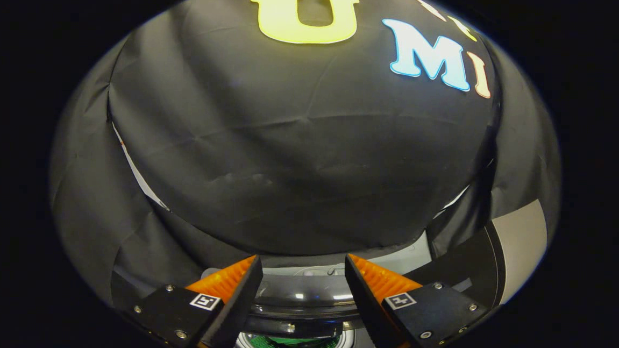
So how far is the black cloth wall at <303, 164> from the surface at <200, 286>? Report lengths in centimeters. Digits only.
55.2

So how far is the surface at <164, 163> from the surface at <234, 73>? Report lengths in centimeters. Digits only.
37.8

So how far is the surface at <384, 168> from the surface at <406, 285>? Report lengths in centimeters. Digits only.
64.5

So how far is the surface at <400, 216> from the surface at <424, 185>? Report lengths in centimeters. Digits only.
25.0

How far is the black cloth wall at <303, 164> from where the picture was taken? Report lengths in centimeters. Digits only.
61.1

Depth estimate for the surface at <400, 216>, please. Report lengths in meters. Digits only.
0.863

